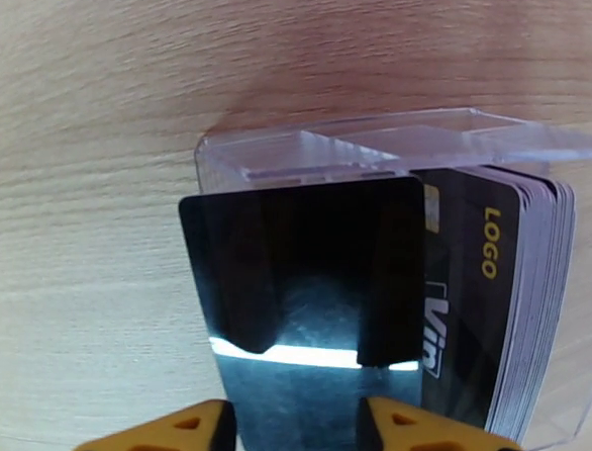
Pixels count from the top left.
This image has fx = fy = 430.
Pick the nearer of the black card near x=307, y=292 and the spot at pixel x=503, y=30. The black card near x=307, y=292
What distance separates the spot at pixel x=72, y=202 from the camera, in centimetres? 13.5 cm
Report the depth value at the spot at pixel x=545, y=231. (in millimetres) 73 mm
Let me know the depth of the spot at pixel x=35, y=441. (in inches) 7.0 in
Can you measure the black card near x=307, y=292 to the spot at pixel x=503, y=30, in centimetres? 11.2 cm
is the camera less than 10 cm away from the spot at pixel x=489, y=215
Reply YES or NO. YES
